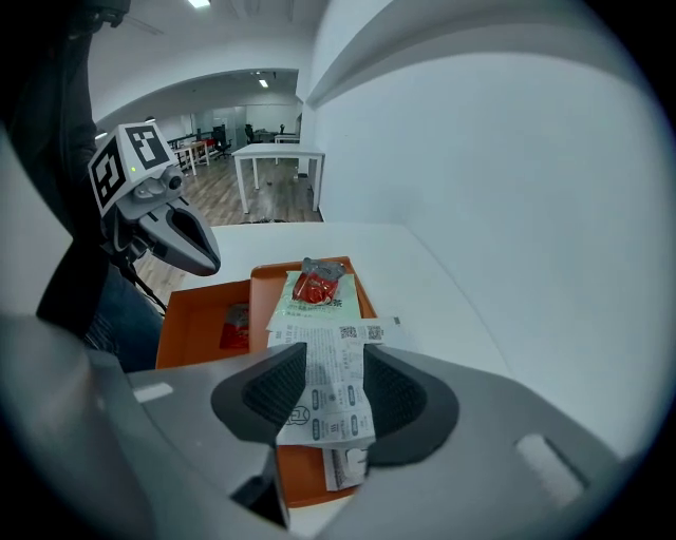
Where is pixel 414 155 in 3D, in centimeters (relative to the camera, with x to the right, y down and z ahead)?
(26.7, -37.5, 43.7)

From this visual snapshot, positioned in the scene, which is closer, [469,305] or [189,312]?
[189,312]

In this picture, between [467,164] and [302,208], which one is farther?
[302,208]

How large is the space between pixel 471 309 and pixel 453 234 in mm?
192

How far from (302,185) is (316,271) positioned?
118.19 inches

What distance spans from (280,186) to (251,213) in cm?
103.2

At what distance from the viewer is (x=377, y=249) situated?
0.397 m

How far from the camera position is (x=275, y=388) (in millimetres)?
74

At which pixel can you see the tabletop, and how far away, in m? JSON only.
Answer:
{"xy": [423, 264], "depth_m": 0.384}

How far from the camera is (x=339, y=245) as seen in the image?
1.266 feet

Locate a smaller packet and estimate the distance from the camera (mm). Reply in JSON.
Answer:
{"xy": [236, 329], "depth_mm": 197}

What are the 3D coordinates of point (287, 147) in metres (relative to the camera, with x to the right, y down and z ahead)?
(-0.595, -1.516, 1.685)

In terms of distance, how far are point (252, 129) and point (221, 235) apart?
21.429 feet

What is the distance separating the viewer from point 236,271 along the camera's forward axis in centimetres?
28.6

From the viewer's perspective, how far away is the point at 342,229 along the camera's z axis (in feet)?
1.435

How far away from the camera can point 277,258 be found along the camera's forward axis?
0.325 metres

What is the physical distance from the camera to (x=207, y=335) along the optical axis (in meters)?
0.183

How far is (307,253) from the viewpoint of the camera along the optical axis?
0.348m

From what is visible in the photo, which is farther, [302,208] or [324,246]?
[302,208]
